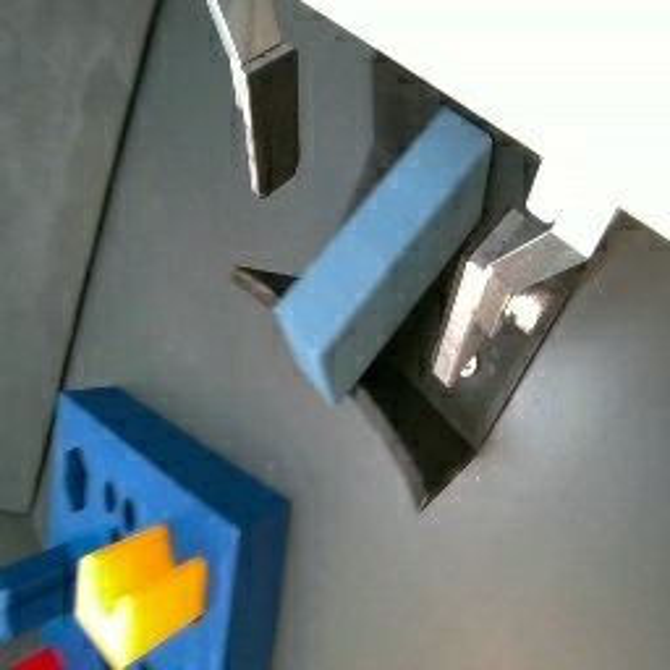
What's the depth of the surface at (x=600, y=451) in this frame?
A: 9.5 cm
B: 5.0 cm
C: 17.9 cm
C: 17.9 cm
Any idea how far the surface at (x=213, y=297) is from the surface at (x=399, y=396)?
A: 17.9 cm
B: 11.1 cm
A: 17.9 cm
How much farther from the camera is the surface at (x=399, y=396) than the surface at (x=443, y=134)?
A: 0.4 cm
B: 0.7 cm
C: 1.4 cm
D: 2.6 cm
D: 2.6 cm
